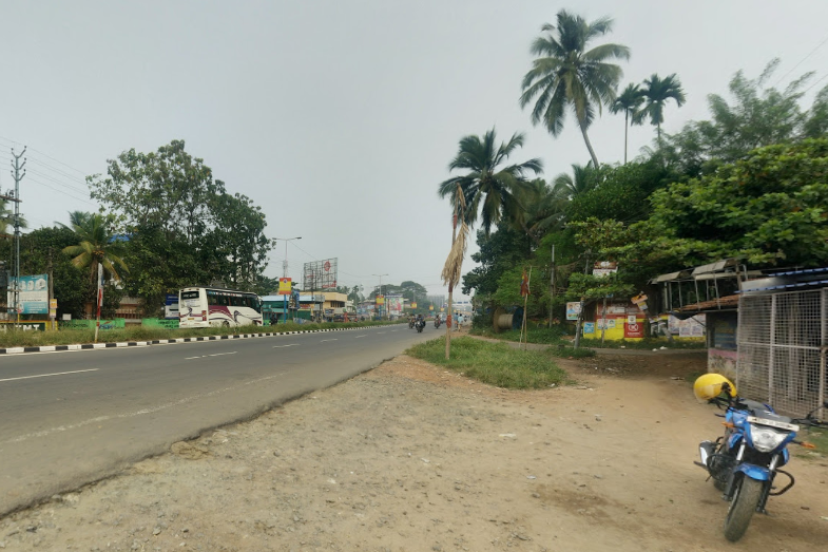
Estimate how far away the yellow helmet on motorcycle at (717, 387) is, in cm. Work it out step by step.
Edges: (693, 391), (735, 385)
Actual span ≈ 33.6 cm
Apparent span = √((735 − 693)² + (391 − 385)²) = 42 px
Focal length ≈ 440 px
Distance from the camera = focal length × actual span ÷ apparent span = 440 × 33.6 ÷ 42 = 352.0 cm
